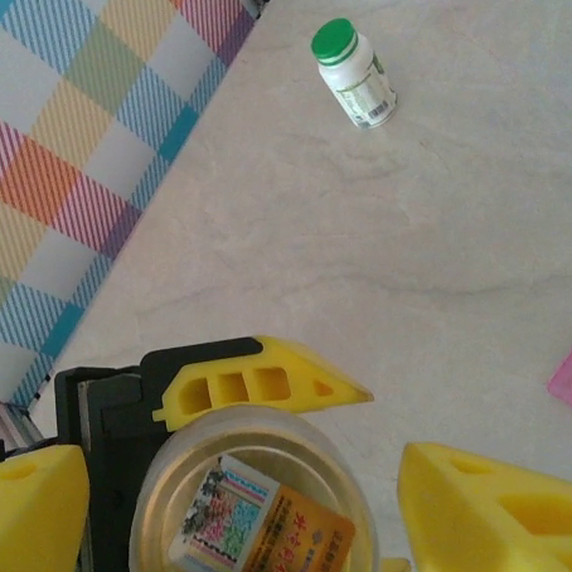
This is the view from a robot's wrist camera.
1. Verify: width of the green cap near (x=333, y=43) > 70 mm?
No.
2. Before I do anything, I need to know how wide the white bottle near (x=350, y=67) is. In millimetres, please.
Approximately 50 mm.
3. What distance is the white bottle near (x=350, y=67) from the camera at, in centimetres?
Approximately 43.8 cm.
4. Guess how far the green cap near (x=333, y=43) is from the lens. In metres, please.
Approximately 0.433 m.
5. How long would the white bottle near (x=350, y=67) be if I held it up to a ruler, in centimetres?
Approximately 11.1 cm.
